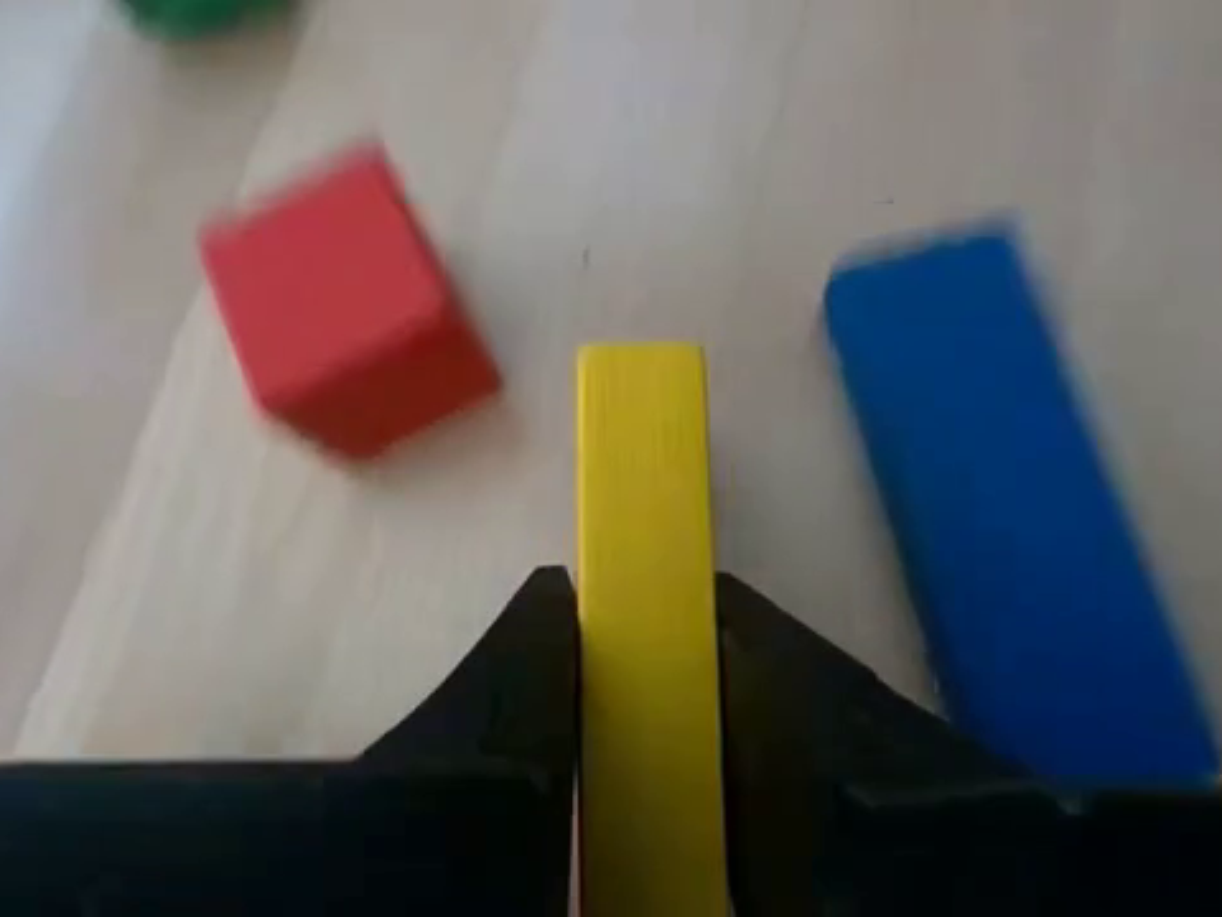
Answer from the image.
Is the red cube at column 344, row 301 narrow enough for the jaws at an opening of 66 mm?
a. No
b. Yes
Answer: b. Yes
The blue bar is fixed in place; which horizontal direction should the yellow bar block at column 642, row 485 be shifted to reach it?
a. right
b. left
Answer: a. right
When the yellow bar block at column 642, row 485 is moved to the red cube at column 344, row 301, does it go right or left in the photo?
a. right
b. left
Answer: b. left
Up or down in the image: which way must the blue bar move to reach the red cube at column 344, row 301?
a. up
b. down
Answer: a. up
Image-space vertical direction needed to move the red cube at column 344, row 301 onto the yellow bar block at column 642, row 485: up or down?
a. up
b. down
Answer: b. down
